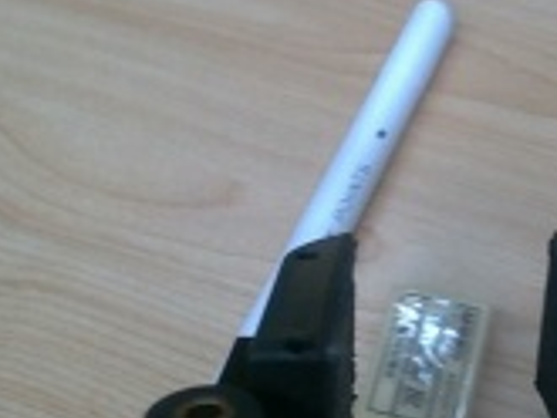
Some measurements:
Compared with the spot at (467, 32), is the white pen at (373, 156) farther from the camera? No.
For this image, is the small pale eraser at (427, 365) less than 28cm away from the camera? Yes.
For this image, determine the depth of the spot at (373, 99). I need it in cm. 18.8cm.
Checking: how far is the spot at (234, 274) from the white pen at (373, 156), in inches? 1.8in.
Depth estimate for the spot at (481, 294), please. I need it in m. 0.164m.
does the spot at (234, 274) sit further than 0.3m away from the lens No.
